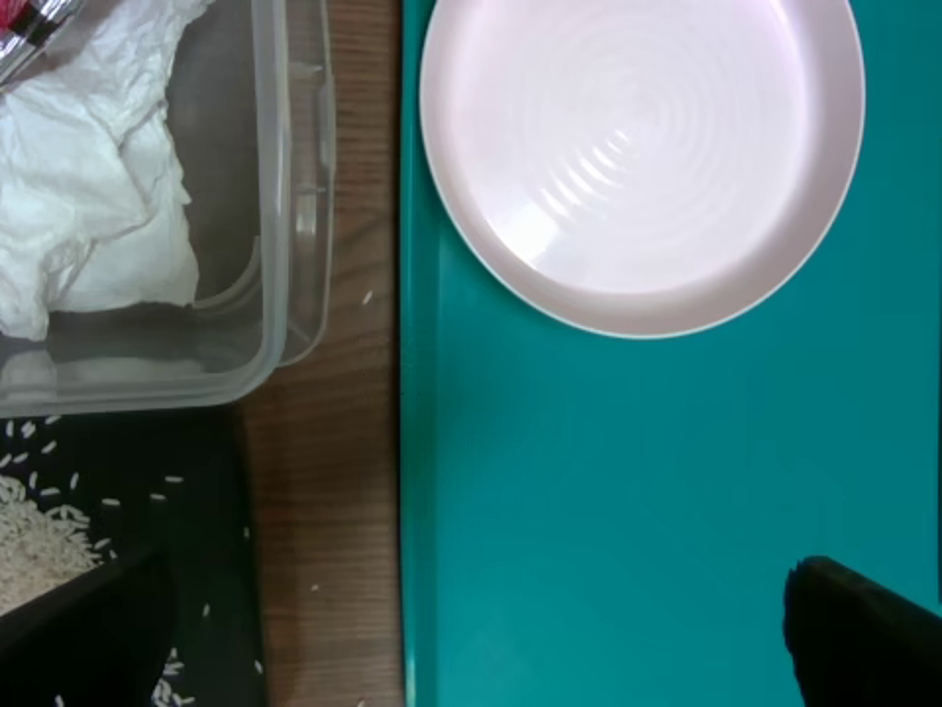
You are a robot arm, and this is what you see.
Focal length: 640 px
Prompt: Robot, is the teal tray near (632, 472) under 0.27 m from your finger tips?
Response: yep

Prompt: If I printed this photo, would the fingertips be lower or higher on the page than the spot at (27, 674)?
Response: higher

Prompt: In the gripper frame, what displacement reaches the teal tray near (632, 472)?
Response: right 0.070 m, then down 0.108 m, then forward 0.174 m

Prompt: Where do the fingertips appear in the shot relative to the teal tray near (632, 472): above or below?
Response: below

